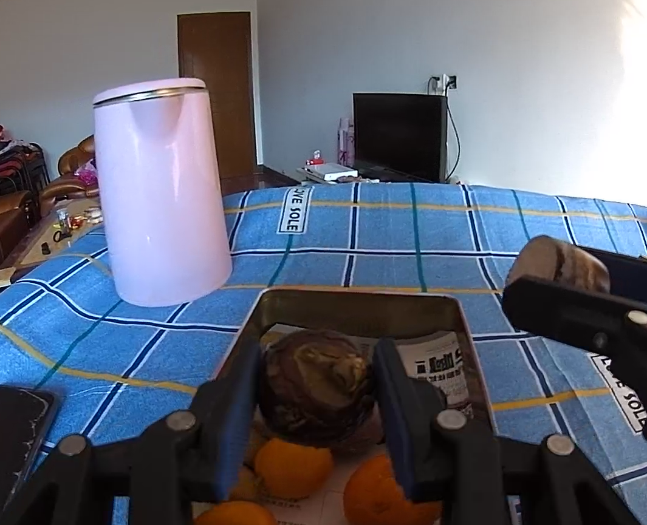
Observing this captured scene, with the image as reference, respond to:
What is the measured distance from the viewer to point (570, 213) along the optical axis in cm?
45.7

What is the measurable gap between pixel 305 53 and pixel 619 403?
3351 mm

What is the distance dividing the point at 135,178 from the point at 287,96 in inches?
138.92

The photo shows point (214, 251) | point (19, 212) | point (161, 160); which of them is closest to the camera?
point (161, 160)

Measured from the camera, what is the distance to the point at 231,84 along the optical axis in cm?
395.8

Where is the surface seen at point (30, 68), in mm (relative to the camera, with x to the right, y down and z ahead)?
(-3136, -2077, 2635)

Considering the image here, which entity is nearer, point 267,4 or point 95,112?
point 95,112

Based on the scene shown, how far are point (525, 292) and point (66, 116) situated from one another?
440.1 centimetres

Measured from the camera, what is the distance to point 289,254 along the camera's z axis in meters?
0.44

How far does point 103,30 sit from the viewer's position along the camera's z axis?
9.569ft

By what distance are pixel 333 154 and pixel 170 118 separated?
271.5 centimetres

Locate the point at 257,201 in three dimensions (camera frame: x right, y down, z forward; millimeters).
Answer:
(-90, -84, 502)

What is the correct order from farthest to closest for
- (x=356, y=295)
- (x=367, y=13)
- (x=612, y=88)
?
(x=367, y=13), (x=612, y=88), (x=356, y=295)

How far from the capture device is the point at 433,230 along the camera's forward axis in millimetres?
453

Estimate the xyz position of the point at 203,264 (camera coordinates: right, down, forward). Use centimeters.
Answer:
(-12.1, 0.3, 36.1)

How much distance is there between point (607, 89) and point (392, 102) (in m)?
1.14

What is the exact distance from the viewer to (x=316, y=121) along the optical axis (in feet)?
9.94

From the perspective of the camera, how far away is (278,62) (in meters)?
3.46

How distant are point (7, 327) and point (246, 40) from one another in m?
4.54

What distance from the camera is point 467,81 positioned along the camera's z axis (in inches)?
60.08

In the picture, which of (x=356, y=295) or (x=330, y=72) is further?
(x=330, y=72)

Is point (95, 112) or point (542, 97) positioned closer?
point (95, 112)

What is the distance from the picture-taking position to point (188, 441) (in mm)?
72
